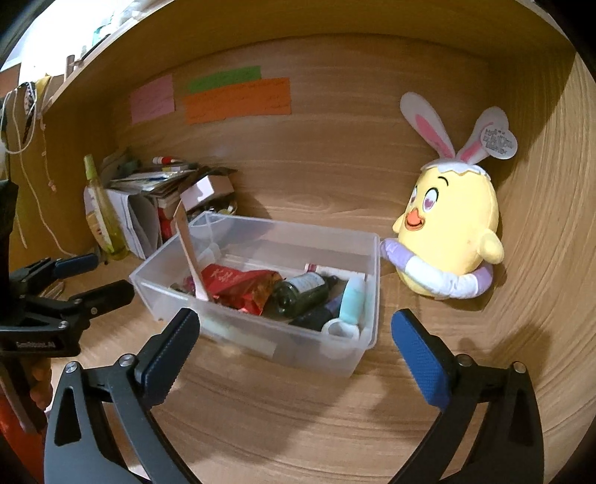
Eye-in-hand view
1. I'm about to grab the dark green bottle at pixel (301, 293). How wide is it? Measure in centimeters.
Around 3.7 centimeters across.
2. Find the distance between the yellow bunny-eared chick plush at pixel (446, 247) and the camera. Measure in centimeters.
Somewhere near 20.8 centimeters.
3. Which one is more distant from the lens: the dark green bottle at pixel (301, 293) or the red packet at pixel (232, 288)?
The red packet is further away.
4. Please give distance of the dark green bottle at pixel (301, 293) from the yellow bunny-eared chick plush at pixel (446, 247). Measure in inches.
~6.5 inches
